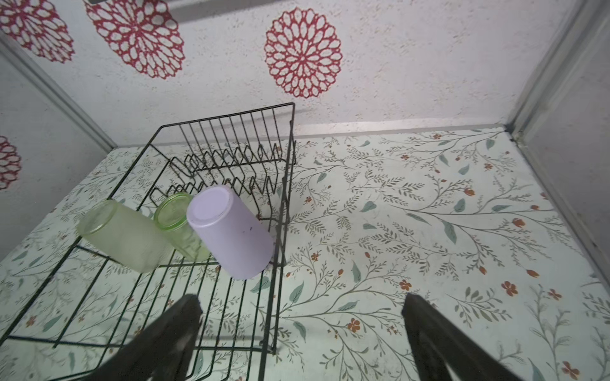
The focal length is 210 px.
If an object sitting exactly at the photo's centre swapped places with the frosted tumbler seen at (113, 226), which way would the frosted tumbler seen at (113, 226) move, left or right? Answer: right
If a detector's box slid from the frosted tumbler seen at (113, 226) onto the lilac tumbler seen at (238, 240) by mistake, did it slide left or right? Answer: right
